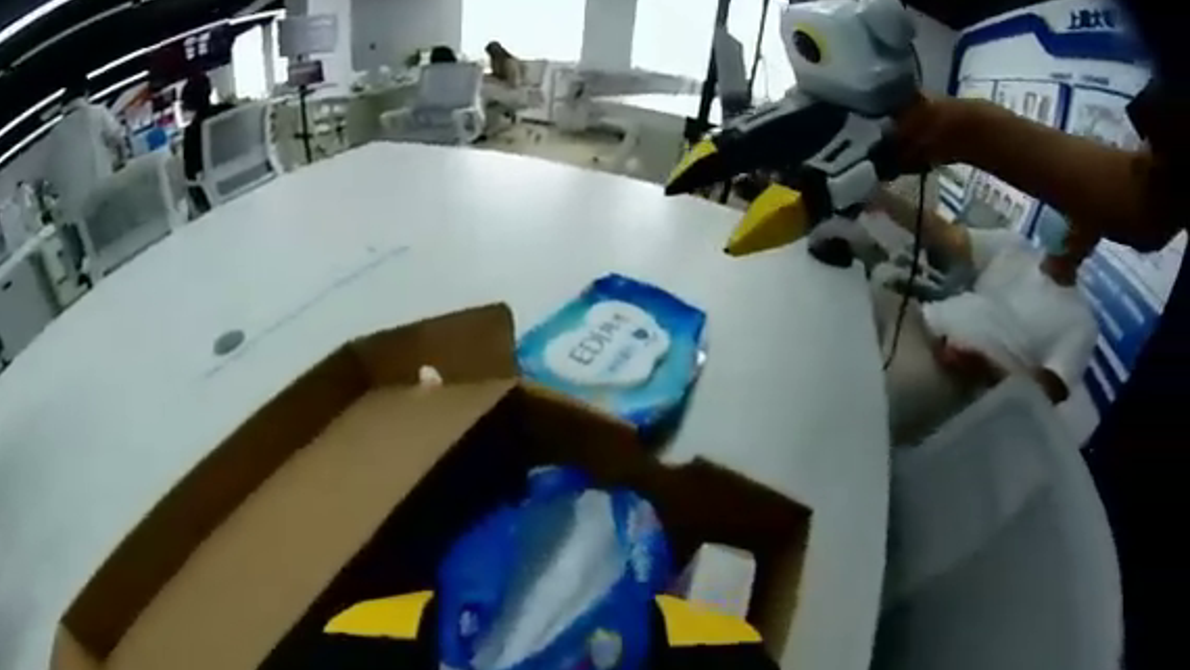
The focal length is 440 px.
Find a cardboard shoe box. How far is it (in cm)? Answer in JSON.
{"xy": [335, 499], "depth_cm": 18.7}
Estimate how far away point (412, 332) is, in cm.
25.9
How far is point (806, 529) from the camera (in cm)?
16.1
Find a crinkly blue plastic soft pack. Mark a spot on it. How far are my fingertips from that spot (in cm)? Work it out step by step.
Where the fingertips would meet: pixel (536, 569), depth: about 12.4 cm
Crinkly blue plastic soft pack: pixel (621, 347), depth: about 32.0 cm
Forward = object depth - fingertip depth = 32.0 - 12.4 = 19.6 cm
Right of the fingertips: about 5.8 cm
Down from the fingertips: about -8.8 cm
Distance = sqrt(forward^2 + right^2 + down^2) = sqrt(19.6^2 + 5.8^2 + (-8.8)^2) = 22.3 cm
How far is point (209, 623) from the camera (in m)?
0.138
